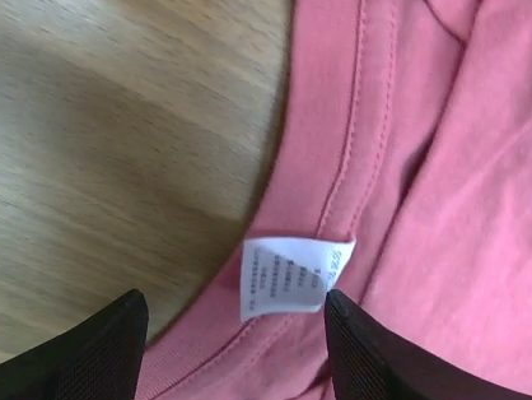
Determine whether the white neck tag @ [288, 275] is narrower than 0.066 m.
A. Yes B. No
A
